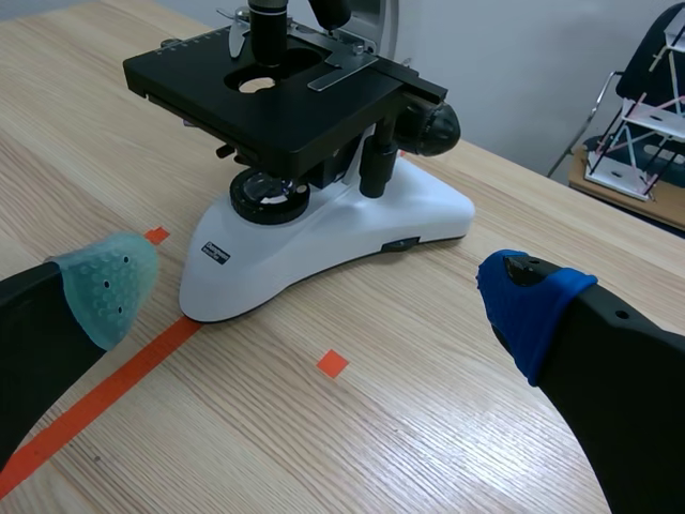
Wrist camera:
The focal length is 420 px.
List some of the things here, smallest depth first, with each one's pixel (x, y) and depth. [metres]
white and black microscope: [319, 122], 0.232 m
orange tape: [73, 421], 0.285 m
orange tape: [332, 363], 0.340 m
orange tape: [156, 236], 0.405 m
white rack: [667, 119], 0.985 m
black chair: [637, 79], 1.010 m

